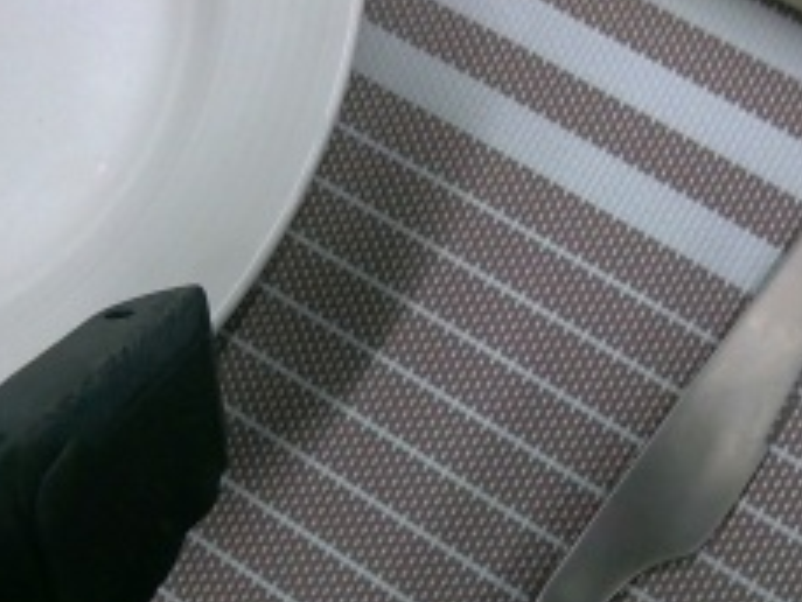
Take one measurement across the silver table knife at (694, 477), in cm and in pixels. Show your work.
Actual size ≈ 2.0 cm
Edges: (650, 445), (731, 505)
Size in the image = √((731 − 650)² + (505 − 445)²) = 101 px
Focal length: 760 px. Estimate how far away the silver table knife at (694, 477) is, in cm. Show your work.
Depth = focal length × actual size ÷ size in the image = 760 × 2.0 ÷ 101 = 15.0 cm
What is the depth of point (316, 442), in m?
0.159
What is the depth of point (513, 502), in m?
0.156
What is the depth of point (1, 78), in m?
0.166
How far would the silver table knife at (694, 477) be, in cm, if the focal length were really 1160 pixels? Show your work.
Depth = focal length × actual size ÷ size in the image = 1160 × 2.0 ÷ 101 = 23.0 cm
